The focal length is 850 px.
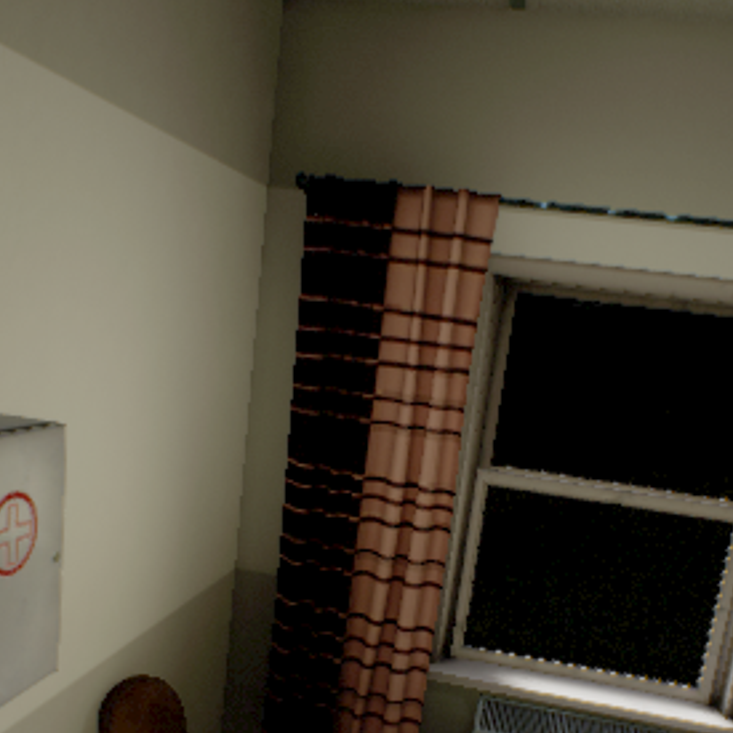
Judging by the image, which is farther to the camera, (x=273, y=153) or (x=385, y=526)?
(x=273, y=153)

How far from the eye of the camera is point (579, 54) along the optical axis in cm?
336

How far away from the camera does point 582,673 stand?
11.4 ft

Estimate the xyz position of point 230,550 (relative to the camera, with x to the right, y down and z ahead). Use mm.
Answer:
(-587, 810, 3619)

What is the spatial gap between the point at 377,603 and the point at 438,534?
0.38 meters

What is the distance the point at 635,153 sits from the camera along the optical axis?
3.33m

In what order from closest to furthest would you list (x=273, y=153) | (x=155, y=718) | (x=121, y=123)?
(x=121, y=123), (x=155, y=718), (x=273, y=153)

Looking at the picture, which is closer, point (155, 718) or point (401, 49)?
point (155, 718)

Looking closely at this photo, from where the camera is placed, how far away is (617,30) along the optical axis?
3.34m

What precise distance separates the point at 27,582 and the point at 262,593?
78.0 inches

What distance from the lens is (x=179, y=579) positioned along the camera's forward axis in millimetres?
3107

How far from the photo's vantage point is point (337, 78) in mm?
3558

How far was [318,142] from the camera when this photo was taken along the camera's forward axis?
3578 millimetres

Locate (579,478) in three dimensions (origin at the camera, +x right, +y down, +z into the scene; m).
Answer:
(0.90, 0.49, 3.54)

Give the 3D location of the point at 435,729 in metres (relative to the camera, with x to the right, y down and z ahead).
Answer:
(0.31, 1.60, 3.52)

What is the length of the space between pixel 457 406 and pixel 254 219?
108cm

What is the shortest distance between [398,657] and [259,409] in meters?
1.20

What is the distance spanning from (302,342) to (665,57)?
65.9 inches

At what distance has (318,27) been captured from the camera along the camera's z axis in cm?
357

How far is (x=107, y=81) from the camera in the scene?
7.78ft

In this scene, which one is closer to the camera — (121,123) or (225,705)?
(121,123)

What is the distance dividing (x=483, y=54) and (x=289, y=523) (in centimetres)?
195

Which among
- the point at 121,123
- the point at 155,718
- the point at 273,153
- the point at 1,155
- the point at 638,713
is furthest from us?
the point at 273,153
